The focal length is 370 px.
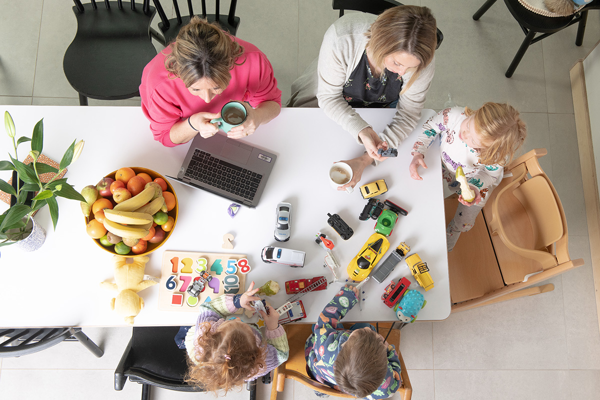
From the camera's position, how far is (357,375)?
1298 mm

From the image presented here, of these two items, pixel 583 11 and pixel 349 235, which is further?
pixel 583 11

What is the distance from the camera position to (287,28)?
2.57 meters

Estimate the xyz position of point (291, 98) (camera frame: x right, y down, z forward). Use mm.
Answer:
(-44, -512, 1876)

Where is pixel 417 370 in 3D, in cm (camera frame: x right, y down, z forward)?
(70, 102, 221)

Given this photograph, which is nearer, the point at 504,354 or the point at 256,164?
the point at 256,164

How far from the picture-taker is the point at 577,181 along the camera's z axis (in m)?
2.42

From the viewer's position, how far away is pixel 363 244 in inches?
57.5

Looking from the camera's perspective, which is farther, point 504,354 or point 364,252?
point 504,354

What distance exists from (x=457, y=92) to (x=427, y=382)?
187 cm

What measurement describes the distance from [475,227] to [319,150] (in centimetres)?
90

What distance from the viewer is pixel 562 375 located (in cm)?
221

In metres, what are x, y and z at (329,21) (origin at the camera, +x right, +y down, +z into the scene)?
(0.20, -1.24, 2.57)

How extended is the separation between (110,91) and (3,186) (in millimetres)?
865

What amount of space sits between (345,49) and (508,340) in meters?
1.97

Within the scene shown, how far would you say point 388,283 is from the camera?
143 centimetres

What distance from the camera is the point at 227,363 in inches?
50.8

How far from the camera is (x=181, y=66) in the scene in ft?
3.91

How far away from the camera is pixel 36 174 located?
1.16 metres

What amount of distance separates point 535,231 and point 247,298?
123cm

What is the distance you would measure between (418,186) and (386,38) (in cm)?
59
